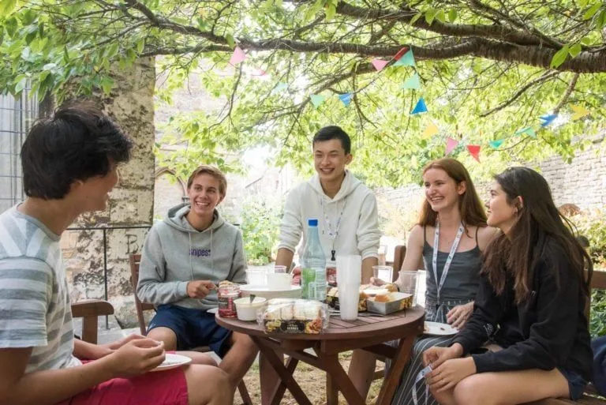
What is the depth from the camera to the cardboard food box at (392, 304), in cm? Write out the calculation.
Opposite edges: (366, 308), (412, 298)
Physical size across the line of sight: about 19.5 cm
Apparent size = sqrt((412 - 366)^2 + (308 - 298)^2) = 47 px
Focal length: about 490 px
Depth = focal length * physical size / apparent size = 490 * 19.5 / 47 = 203.3 cm
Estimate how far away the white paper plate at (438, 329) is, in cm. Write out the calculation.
Opposite edges: (423, 327), (458, 331)
Physical size across the line of sight: about 15.9 cm
Apparent size = sqrt((458 - 423)^2 + (331 - 327)^2) = 35 px
Depth = focal length * physical size / apparent size = 490 * 15.9 / 35 = 222.6 cm
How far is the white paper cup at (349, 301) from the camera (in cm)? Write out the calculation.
Opposite edges: (349, 282), (349, 320)
Physical size across the line of sight: about 14.5 cm
Apparent size = 320 - 282 = 38 px
Depth = focal length * physical size / apparent size = 490 * 14.5 / 38 = 187.0 cm
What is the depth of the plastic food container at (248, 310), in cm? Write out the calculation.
Opposite edges: (233, 301), (266, 301)
Physical size across the line of sight: about 12.8 cm
Apparent size = 266 - 233 = 33 px
Depth = focal length * physical size / apparent size = 490 * 12.8 / 33 = 190.1 cm
